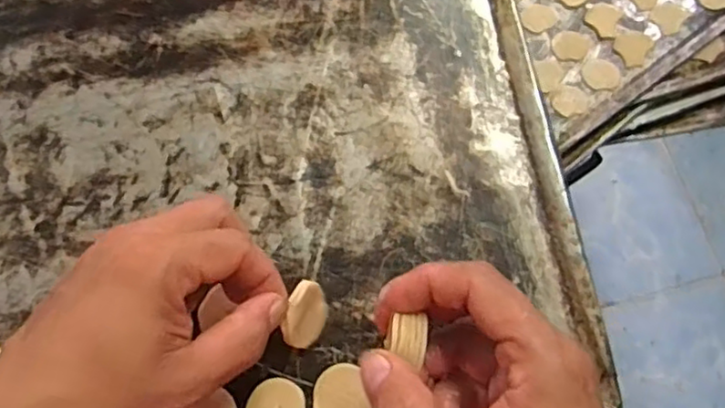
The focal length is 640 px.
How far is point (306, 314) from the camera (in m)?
0.318
